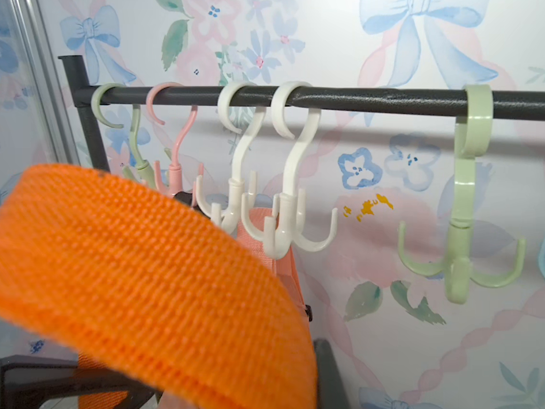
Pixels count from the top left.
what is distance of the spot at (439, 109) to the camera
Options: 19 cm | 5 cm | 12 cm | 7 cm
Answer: 19 cm
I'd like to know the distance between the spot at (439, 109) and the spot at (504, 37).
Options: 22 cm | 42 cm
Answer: 22 cm
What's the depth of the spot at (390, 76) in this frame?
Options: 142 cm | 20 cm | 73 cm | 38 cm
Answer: 38 cm
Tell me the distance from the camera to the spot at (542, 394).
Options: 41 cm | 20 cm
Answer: 41 cm
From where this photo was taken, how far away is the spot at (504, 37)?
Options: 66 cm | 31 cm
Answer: 31 cm
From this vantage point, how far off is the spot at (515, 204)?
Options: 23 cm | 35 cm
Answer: 35 cm
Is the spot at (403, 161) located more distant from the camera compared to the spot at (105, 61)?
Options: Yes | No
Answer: No
